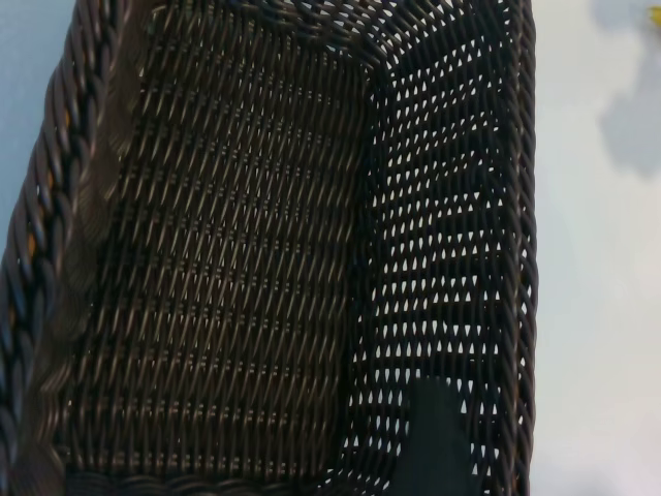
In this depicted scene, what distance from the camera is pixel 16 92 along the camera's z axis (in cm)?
22.4

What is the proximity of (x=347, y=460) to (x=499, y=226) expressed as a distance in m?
0.123

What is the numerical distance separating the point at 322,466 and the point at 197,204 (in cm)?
12.7

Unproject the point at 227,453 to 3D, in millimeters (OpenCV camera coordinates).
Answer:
(-44, 89, 218)

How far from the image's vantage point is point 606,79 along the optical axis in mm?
406

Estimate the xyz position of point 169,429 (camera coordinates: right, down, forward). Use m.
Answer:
(-0.065, 0.076, 0.209)

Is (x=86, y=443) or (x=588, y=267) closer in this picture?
(x=86, y=443)

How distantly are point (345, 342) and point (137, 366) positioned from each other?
9.3 centimetres

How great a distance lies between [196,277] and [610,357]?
0.920 feet

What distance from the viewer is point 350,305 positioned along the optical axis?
10.18 inches

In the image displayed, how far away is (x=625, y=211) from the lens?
0.390 m

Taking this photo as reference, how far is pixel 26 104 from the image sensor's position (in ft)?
0.738

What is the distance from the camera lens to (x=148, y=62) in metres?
0.229

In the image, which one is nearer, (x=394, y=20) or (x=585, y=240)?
(x=394, y=20)

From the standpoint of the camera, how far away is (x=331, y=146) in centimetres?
26.9

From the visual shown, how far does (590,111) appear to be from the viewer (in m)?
0.389

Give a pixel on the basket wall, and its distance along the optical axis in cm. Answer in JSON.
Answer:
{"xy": [454, 207], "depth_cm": 23.0}
